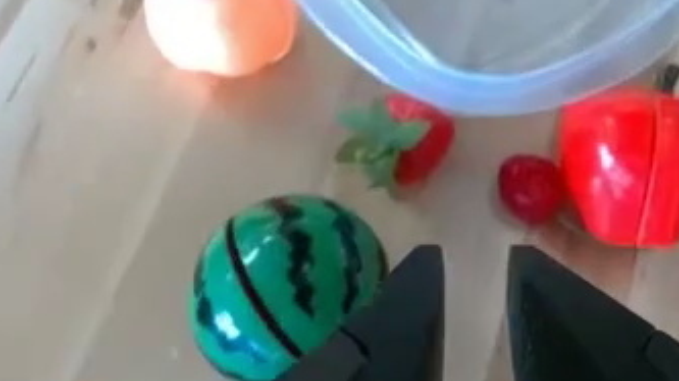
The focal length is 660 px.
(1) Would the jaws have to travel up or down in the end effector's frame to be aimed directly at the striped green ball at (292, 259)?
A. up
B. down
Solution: B
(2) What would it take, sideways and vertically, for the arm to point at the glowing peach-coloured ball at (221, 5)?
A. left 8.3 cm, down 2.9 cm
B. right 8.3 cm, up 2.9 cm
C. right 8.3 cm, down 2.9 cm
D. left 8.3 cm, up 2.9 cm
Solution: D
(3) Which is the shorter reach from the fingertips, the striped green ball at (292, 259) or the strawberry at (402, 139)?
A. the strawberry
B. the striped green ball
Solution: B
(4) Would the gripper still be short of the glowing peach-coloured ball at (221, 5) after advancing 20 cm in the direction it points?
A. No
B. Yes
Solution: A
